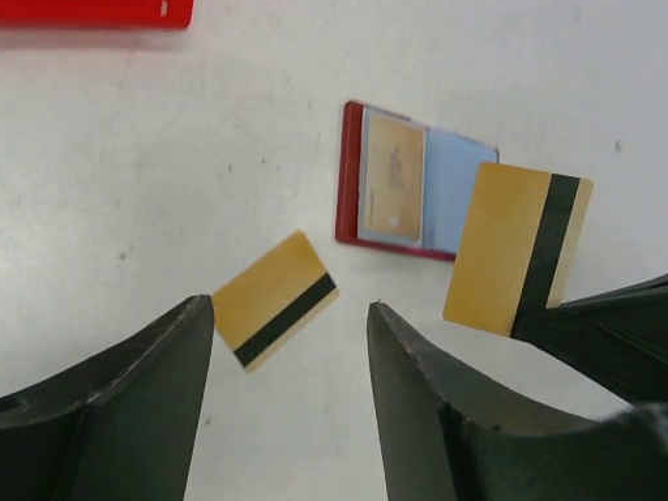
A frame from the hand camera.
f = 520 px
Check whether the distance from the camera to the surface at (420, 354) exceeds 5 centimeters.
Yes
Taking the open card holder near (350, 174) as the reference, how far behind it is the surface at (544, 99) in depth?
Around 13.7 centimeters
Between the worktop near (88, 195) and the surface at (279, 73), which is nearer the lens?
The worktop near (88, 195)
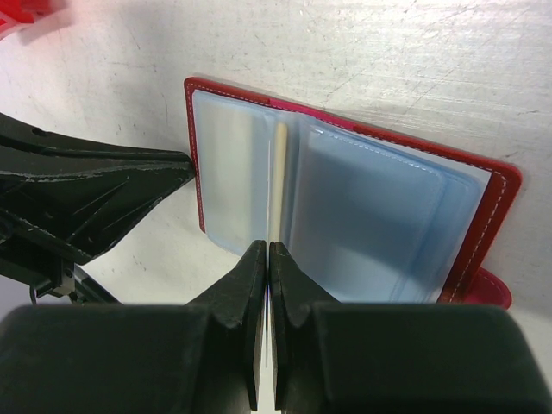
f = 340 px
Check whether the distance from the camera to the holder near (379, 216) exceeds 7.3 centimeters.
Yes
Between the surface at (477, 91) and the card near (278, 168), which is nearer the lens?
The surface at (477, 91)
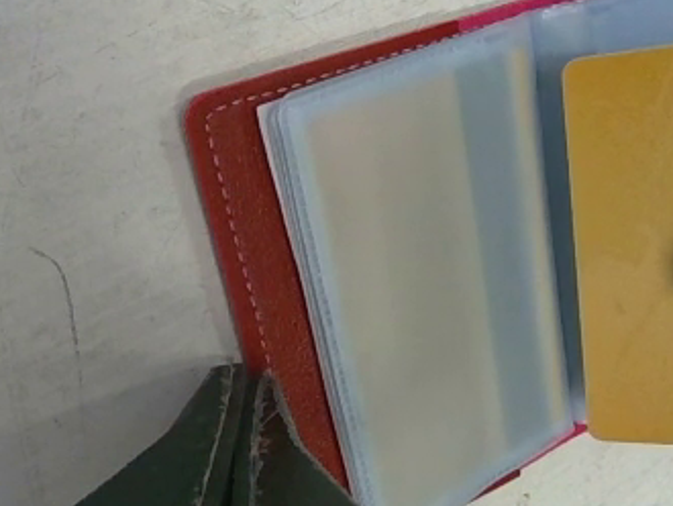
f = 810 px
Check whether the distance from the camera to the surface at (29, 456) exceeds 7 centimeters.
Yes
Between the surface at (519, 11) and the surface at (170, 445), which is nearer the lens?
The surface at (170, 445)
